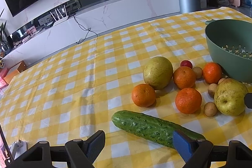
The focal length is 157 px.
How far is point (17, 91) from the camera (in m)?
0.485
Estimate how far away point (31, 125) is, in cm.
33.9
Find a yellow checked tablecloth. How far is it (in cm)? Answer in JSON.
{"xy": [74, 73], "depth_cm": 45.0}
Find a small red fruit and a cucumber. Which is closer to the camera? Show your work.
Small red fruit: at (186, 63), depth ≈ 33.3 cm
Cucumber: at (150, 127), depth ≈ 23.2 cm
Depths: 23.2 < 33.3
Closer to the camera: cucumber
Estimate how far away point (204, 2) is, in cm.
162.4
